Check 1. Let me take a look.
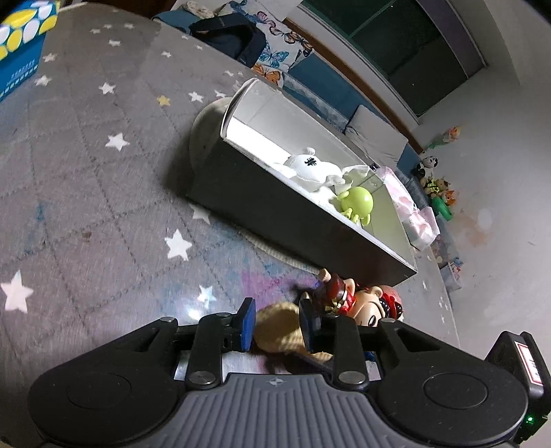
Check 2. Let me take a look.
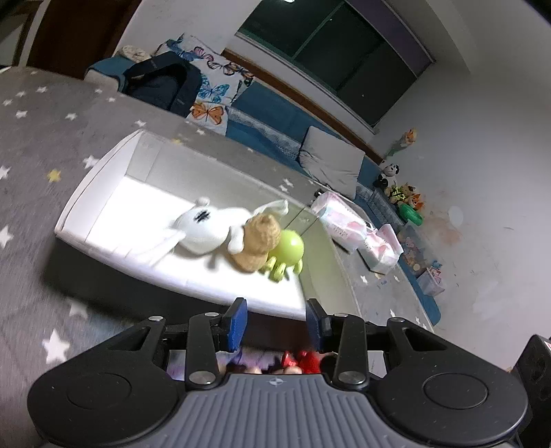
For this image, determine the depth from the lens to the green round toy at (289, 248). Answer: 32.1 cm.
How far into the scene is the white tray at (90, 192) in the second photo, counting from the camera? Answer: 16.4 cm.
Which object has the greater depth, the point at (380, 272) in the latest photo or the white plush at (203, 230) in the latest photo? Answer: The point at (380, 272) in the latest photo.
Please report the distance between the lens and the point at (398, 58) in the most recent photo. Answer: 222.3 cm.
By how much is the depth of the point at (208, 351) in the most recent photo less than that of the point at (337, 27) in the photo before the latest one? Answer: 177.0 cm.
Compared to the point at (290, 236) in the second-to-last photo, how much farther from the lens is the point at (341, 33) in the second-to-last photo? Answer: 162.9 cm.
